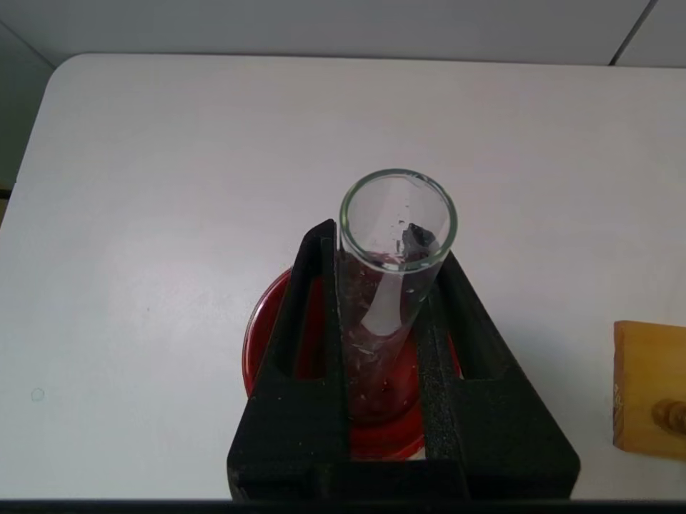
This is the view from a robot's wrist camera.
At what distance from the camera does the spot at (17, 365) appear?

The picture puts the spot at (17, 365) at a depth of 0.289 m.

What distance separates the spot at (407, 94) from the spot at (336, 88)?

The straight-line distance between the spot at (407, 94) and the spot at (336, 88) is 0.048 m.

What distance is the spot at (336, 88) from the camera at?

From the viewpoint of this photo, the spot at (336, 88) is 0.309 m away.

